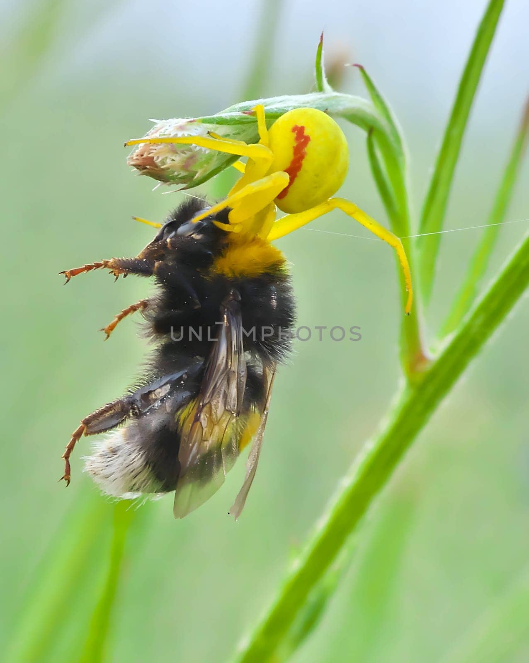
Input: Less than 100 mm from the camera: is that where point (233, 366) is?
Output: Yep.
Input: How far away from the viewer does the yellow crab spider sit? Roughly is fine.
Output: ~50 mm.
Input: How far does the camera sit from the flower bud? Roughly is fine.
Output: ~47 mm.
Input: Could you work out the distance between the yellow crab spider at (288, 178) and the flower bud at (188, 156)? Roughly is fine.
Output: ~6 mm.
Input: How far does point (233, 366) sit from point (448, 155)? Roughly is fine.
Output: ~18 mm.
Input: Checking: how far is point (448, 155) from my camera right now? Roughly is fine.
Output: ~54 mm.
